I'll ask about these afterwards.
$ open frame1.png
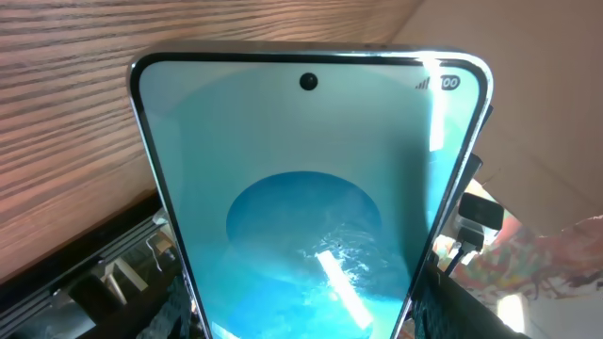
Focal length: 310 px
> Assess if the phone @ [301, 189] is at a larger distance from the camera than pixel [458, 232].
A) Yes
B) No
B) No
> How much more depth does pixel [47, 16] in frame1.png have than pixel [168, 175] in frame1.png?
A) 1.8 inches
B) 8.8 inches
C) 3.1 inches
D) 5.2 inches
A) 1.8 inches
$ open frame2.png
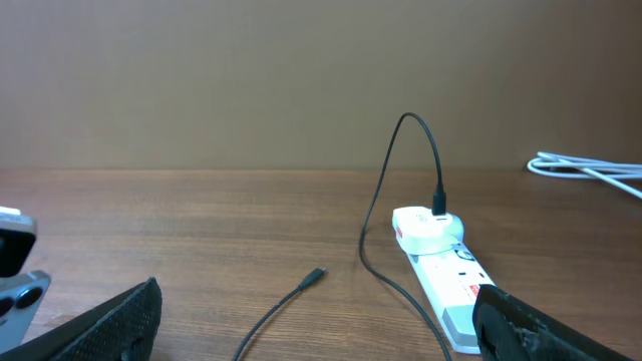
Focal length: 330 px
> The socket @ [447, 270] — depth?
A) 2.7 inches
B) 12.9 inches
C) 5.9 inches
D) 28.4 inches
B) 12.9 inches
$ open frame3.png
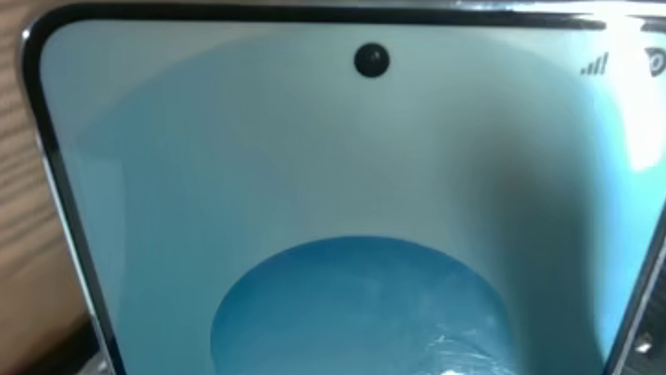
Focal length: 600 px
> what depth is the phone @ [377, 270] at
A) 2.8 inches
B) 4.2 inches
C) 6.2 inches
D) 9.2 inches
A) 2.8 inches
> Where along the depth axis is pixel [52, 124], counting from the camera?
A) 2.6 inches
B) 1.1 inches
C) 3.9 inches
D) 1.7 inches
A) 2.6 inches
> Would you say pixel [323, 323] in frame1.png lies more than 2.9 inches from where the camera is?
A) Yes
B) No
A) Yes
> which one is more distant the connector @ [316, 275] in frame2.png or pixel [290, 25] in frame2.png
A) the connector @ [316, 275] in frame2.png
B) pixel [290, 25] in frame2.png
B) pixel [290, 25] in frame2.png
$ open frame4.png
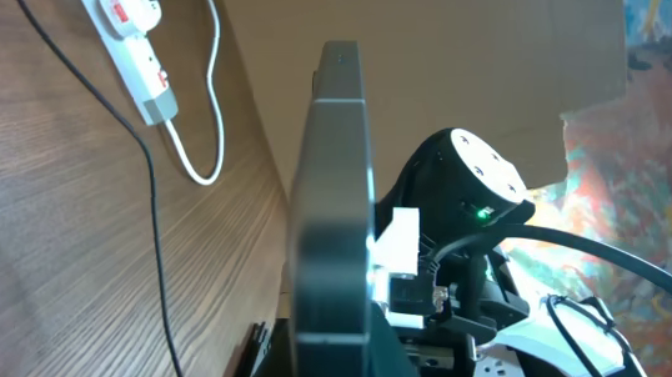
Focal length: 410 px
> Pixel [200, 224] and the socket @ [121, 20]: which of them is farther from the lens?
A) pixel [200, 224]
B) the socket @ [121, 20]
A) pixel [200, 224]
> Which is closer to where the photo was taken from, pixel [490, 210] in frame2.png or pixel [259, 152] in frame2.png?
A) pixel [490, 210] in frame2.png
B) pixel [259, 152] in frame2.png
A) pixel [490, 210] in frame2.png
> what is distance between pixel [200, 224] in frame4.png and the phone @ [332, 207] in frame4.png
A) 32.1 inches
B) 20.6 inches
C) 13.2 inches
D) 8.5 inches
B) 20.6 inches
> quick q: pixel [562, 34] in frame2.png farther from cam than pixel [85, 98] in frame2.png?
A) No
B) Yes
A) No
